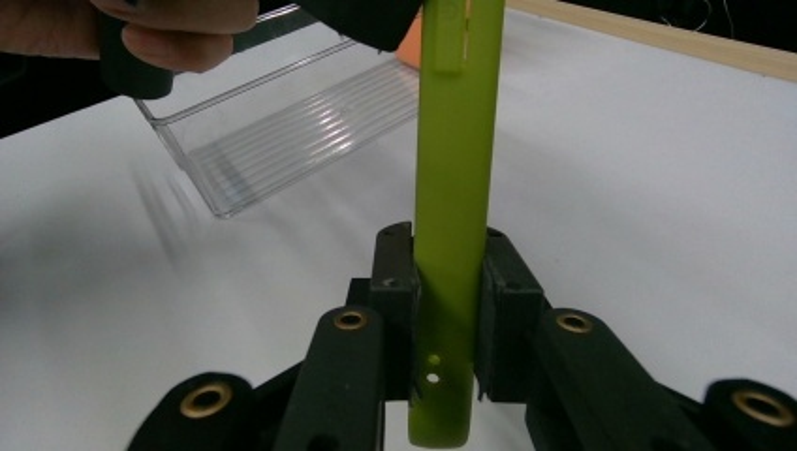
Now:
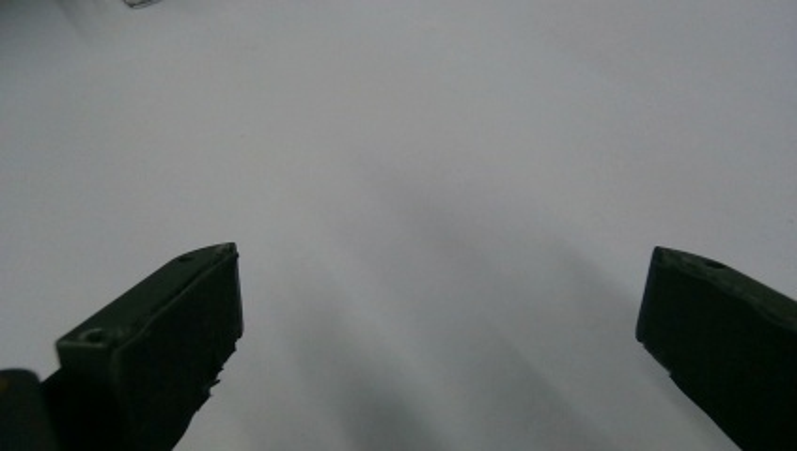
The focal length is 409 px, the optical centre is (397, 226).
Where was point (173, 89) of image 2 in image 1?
[270, 345]
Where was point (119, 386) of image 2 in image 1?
on the gripper
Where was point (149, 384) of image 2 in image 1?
on the gripper
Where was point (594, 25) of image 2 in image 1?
[761, 265]
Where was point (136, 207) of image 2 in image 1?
out of view
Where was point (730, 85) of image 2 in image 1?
out of view
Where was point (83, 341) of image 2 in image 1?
on the gripper
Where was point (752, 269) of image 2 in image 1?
out of view
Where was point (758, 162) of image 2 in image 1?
out of view
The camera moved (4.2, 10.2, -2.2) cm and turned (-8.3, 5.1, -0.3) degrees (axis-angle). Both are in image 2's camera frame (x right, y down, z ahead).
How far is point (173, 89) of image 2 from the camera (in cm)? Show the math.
Match in image 1: (270, 345)
Lens distortion: small
With the camera's turn undone = (270, 345) rotated by (8.3, -5.1, 0.3) degrees = (233, 285)
Parallax in y = 285 - 89 = 196 px
Pixels from centre = 285 - 226 = 59 px
Depth = (focal length · move down - pixels from centre · move ahead) / parallax = (409 · 10.2 - 59 · (-2.2)) / 196 = (4171.8 - (-129.8)) / 196 = 4301.6 / 196 = 21.9 cm
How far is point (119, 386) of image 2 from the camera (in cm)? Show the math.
Match in image 1: it moves with the camera, so can't triangulate
Depth by eye ≈ 5.5 cm
